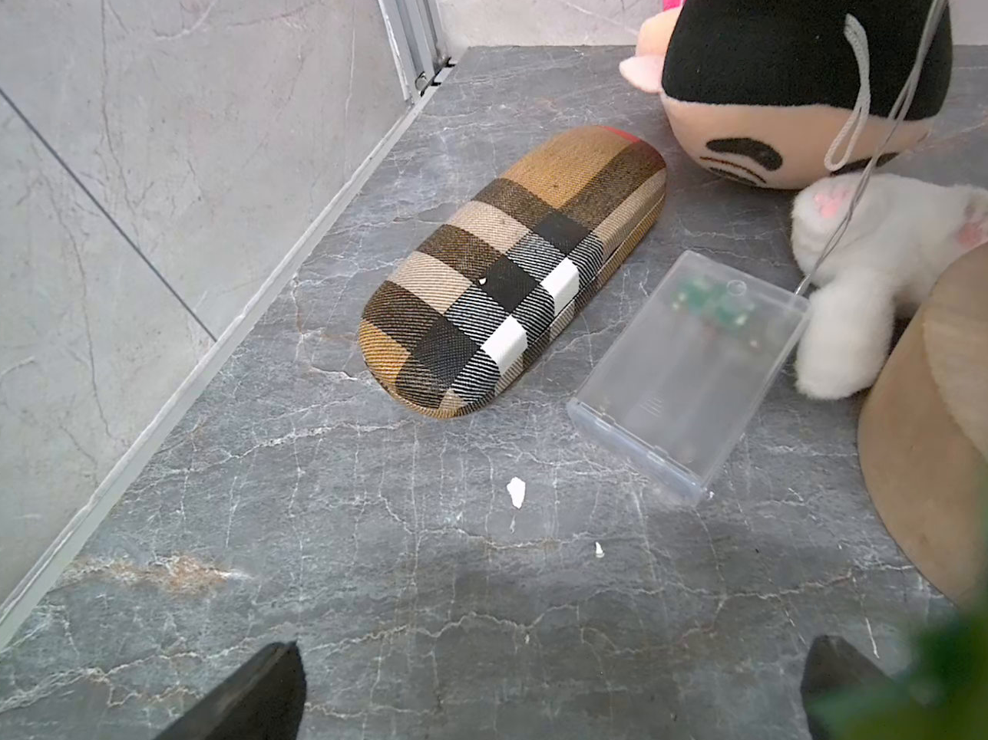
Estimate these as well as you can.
Give me the in-plane correction for aiming the gripper at the white plush toy. Measure in cm. Answer: 11.5 to the right, then 4.3 up
what's the in-plane offset to the green circuit board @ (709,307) from the tool tip's line
Measure in cm. Answer: 6.4 to the right, then 2.1 up
Forward gap along the tool axis between gripper tips and the green circuit board? Measure in cm. Leave out the unit. Answer: 13.8
Find the depth of the white plush toy. Measure in cm. Leave out the unit. Answer: 17.7
